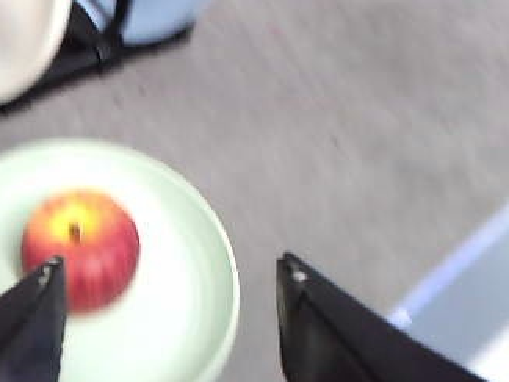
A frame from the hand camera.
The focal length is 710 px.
From the camera's perspective, should a hand pushing the apple near (x=83, y=227) sideways away from the gripper start on its left or right side?
=> Right.
Would a sideways shift to the camera's right take the gripper away from or toward the apple near (x=83, y=227)?
=> Away from.
If a curtain were drawn across the photo starting from the left edge, would the green plate near (x=141, y=357) be hidden before the centre is?
=> Yes.
